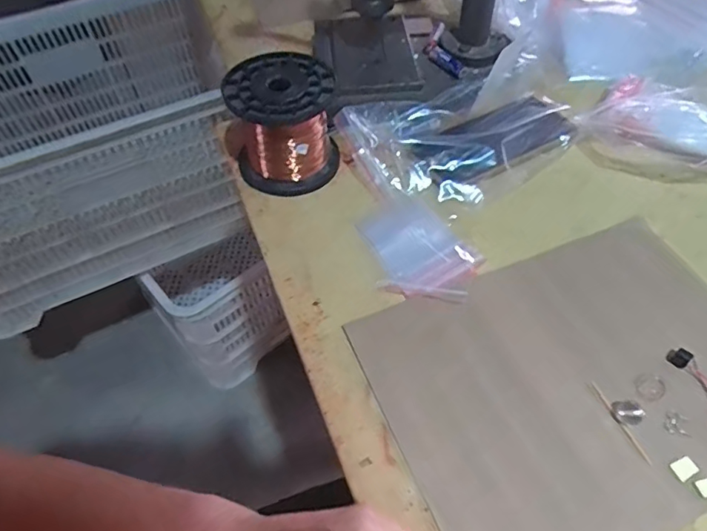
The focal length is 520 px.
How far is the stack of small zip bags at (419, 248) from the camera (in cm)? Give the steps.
Edge pixels: (368, 214), (461, 300)
Actual span ≈ 10.5 cm
Span in the image = √((461 − 368)² + (300 − 214)²) = 127 px
Depth = focal length × actual span / span in the image = 520 × 10.5 / 127 = 43.0 cm
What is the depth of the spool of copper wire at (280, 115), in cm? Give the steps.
Edge pixels: (280, 51), (280, 196)
Actual span ≈ 13.4 cm
Span in the image = 196 − 51 = 145 px
Depth = focal length × actual span / span in the image = 520 × 13.4 / 145 = 48.1 cm
